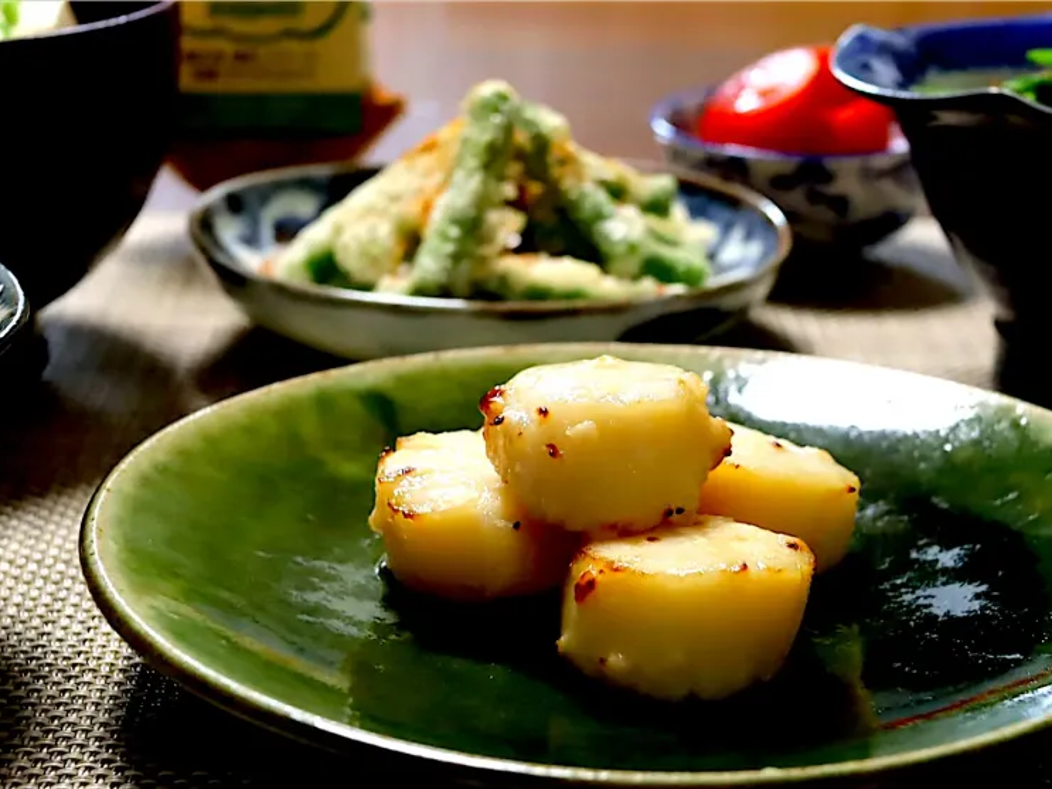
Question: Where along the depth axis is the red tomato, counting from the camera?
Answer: The depth is 614 millimeters.

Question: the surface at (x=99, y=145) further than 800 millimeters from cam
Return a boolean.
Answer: false

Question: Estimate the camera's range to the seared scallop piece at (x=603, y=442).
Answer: Looks like 359 millimeters.

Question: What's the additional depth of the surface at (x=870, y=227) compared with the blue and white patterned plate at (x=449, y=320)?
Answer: 117 millimeters farther.

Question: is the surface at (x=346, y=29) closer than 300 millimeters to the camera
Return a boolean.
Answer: false

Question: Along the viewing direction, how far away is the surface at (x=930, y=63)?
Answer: Looks like 556 millimeters.

